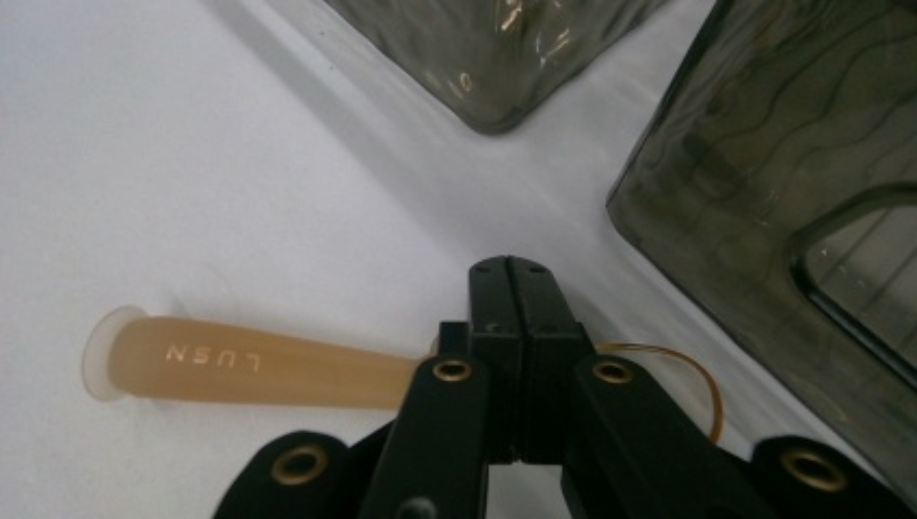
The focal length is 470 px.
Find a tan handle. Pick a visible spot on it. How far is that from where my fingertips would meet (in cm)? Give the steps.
Where the fingertips would meet: pixel (495, 287), depth ≈ 11.2 cm
Tan handle: pixel (260, 362), depth ≈ 9.8 cm
Ahead = object depth − fingertip depth = 9.8 − 11.2 = -1.4 cm
Right of the fingertips ≈ -5.0 cm
Down from the fingertips ≈ 1.5 cm
Straight-line distance = √(ahead² + right² + down²) = √((-1.4)² + (-5.0)² + 1.5²) = 5.4 cm
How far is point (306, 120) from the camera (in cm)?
13.7
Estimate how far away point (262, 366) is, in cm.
9.8
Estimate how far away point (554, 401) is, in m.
0.07
